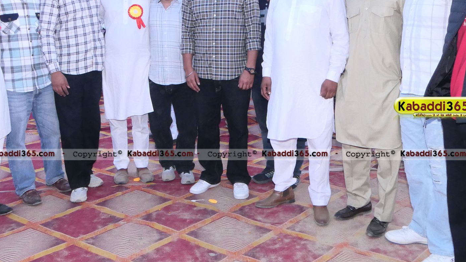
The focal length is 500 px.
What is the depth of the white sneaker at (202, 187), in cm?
355.7
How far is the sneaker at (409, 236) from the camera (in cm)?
280.2
